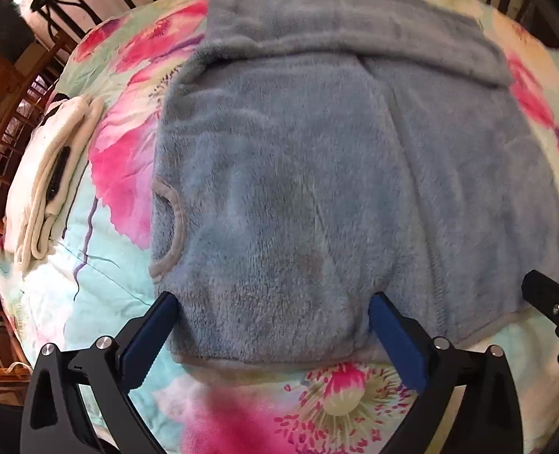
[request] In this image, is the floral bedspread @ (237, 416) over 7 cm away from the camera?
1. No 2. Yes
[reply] 2
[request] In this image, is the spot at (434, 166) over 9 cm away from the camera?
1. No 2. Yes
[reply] 2
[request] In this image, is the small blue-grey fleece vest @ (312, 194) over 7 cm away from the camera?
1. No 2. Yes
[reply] 2
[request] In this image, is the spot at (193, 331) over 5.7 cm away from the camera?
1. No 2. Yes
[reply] 2
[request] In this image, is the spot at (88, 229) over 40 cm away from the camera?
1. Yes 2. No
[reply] 2
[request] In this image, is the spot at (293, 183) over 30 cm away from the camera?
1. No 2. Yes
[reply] 1
